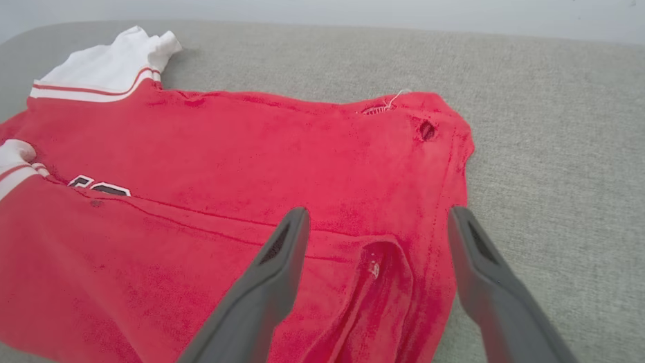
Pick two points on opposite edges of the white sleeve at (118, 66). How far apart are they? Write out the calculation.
Real size ~ 13.2 cm
Edges: (46, 97), (177, 41)
Size in the image = sqrt((177 - 46)**2 + (97 - 41)**2) = 142 px
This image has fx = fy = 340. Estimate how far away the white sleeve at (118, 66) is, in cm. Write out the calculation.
Depth = focal length * real size / size in the image = 340 * 13.2 / 142 = 31.6 cm
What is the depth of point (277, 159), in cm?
24.5
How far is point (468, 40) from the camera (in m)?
0.318
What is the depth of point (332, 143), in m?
0.245
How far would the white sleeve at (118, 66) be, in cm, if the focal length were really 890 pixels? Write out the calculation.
Depth = focal length * real size / size in the image = 890 * 13.2 / 142 = 82.7 cm
